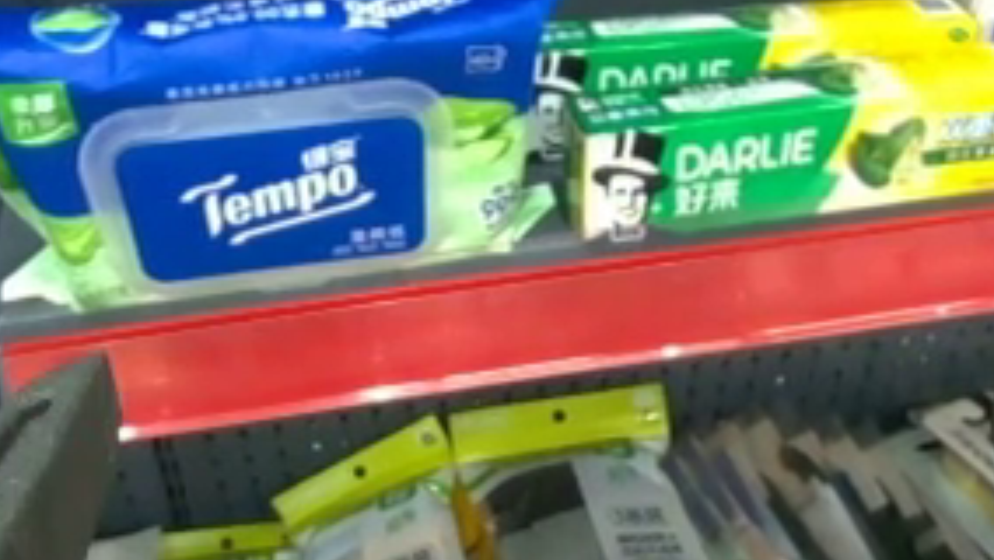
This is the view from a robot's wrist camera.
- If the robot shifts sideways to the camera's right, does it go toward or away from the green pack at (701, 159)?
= toward
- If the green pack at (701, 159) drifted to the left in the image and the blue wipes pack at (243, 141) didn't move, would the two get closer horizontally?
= yes
